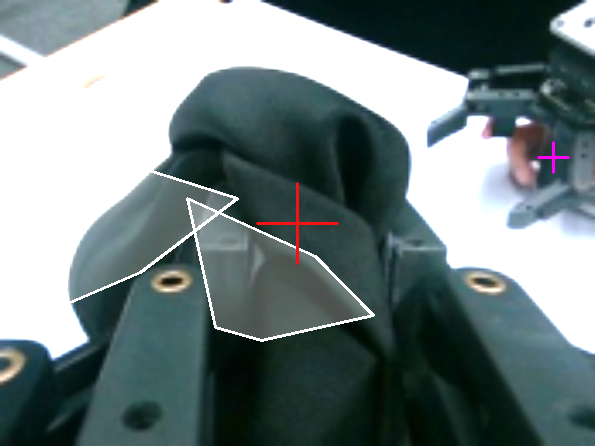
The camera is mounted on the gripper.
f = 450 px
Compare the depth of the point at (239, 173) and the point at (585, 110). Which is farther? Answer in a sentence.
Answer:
Of the point at (239, 173) and the point at (585, 110), the more remote from the camera is the point at (585, 110).
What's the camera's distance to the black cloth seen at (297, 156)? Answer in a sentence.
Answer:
The black cloth seen at (297, 156) is at a depth of 9.4cm.
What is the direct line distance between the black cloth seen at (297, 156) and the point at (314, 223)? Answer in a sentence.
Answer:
The distance from the black cloth seen at (297, 156) to the point at (314, 223) is 1.5cm.
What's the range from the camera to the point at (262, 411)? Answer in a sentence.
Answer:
From where the picture was taken, the point at (262, 411) is about 7.7cm away.
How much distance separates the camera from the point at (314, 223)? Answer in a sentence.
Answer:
The point at (314, 223) lies at roughly 8.9cm from the camera.
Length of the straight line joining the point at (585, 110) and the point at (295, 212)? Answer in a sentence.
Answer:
The distance from the point at (585, 110) to the point at (295, 212) is 31.9cm.
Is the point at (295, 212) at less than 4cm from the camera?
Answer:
No.
